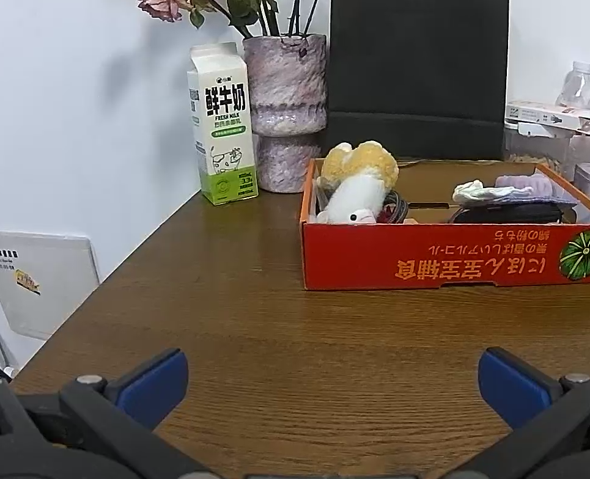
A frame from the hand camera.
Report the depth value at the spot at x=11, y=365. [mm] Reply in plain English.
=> Its depth is about 1264 millimetres.
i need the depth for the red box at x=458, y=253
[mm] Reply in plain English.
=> Maybe 406 millimetres.
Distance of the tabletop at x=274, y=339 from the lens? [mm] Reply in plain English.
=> It's roughly 376 millimetres from the lens.
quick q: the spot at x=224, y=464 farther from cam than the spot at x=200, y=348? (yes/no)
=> no
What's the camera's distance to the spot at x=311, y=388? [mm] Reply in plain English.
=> Around 320 millimetres.
